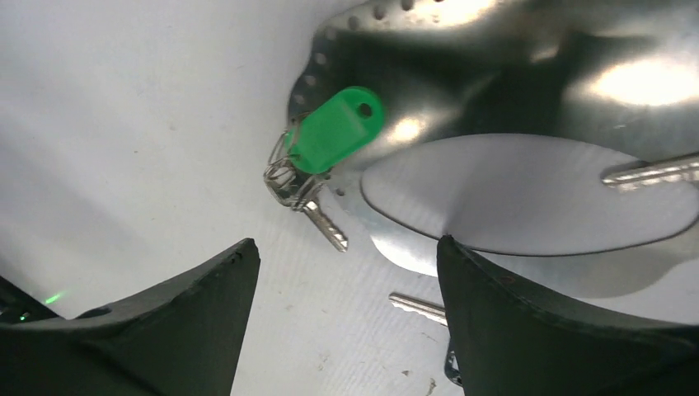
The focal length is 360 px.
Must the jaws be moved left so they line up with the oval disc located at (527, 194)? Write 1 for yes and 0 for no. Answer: 0
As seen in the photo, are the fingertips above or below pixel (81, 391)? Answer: above
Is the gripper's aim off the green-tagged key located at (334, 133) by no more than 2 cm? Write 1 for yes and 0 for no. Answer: 0
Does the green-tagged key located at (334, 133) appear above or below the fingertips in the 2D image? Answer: above
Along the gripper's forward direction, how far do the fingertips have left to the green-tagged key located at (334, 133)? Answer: 2.7 cm
